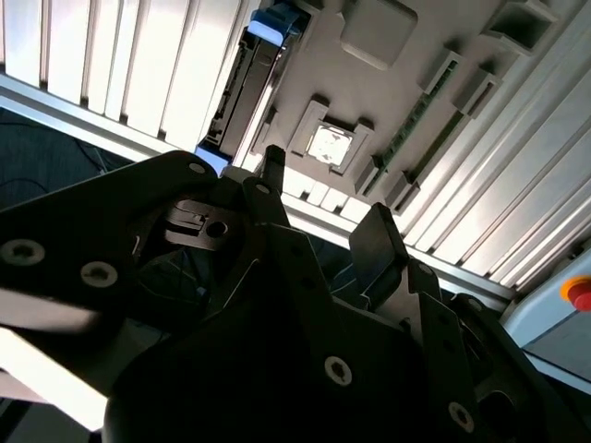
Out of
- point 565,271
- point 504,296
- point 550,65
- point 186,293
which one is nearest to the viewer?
point 550,65

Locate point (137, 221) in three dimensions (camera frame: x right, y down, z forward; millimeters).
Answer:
(-35, 0, 82)

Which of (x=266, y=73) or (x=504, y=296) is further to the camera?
(x=504, y=296)

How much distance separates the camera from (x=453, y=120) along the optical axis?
0.322 meters

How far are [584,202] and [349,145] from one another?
0.828ft

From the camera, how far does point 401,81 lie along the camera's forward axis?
0.314m

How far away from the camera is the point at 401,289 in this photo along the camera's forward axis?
0.112 m

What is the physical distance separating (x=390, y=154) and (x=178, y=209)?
264mm

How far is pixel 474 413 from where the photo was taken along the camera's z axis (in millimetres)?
69

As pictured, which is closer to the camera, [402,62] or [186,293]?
[402,62]

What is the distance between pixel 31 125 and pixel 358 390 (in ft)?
5.241

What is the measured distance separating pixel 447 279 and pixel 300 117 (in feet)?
0.865

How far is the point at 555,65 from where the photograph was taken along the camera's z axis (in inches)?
11.96

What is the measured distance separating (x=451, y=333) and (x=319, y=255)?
4.712ft

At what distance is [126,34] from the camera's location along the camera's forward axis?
0.320 meters

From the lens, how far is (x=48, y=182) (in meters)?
1.415

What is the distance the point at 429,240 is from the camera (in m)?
0.410

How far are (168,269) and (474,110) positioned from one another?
4.902 ft

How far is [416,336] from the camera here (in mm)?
87

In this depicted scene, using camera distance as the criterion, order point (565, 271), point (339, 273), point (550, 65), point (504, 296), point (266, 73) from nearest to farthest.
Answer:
1. point (266, 73)
2. point (550, 65)
3. point (565, 271)
4. point (504, 296)
5. point (339, 273)

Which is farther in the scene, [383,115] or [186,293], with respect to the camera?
[186,293]

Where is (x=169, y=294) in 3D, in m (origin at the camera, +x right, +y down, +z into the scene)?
(-0.566, 0.343, 1.656)

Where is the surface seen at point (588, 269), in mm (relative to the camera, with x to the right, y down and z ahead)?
(301, 52, 370)
